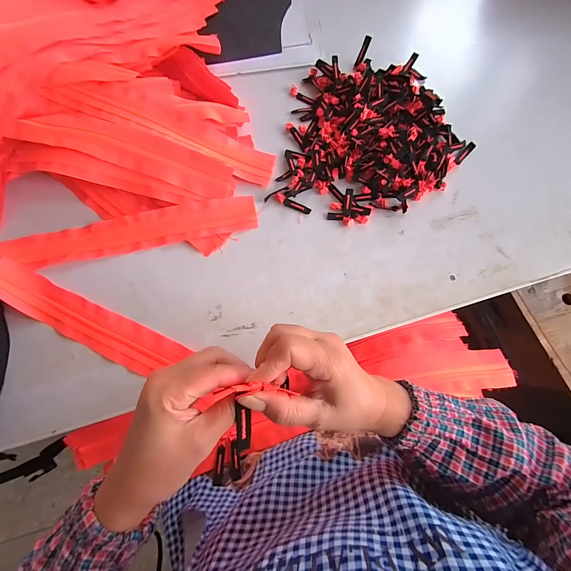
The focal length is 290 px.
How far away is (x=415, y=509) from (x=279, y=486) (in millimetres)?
144

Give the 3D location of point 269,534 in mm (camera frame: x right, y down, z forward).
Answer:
(-14, 222, 257)

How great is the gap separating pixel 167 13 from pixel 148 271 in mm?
515

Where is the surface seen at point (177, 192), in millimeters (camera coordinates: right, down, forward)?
(-174, -150, 463)

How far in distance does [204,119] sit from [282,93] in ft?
0.540

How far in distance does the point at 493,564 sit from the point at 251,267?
0.386 metres

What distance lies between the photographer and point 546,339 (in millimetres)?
585

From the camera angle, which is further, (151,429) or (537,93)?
(537,93)

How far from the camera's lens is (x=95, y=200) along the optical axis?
19.36 inches

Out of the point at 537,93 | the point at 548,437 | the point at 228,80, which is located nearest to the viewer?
the point at 548,437

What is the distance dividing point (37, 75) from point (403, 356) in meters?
0.717

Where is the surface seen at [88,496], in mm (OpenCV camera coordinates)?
(-146, 157, 213)

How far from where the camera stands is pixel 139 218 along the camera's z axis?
476mm

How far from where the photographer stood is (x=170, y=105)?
0.466m

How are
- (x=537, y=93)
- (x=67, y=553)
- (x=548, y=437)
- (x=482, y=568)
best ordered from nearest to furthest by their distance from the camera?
(x=482, y=568)
(x=67, y=553)
(x=548, y=437)
(x=537, y=93)

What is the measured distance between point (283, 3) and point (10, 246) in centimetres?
69.6

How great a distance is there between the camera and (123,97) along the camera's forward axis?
0.455m

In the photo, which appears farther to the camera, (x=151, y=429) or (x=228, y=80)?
(x=228, y=80)

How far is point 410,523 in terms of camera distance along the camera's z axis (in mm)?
211

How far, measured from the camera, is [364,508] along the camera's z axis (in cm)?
24.5

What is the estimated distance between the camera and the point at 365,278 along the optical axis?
17.16 inches

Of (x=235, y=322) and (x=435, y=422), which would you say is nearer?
(x=435, y=422)

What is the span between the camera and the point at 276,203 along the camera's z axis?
47.4 centimetres
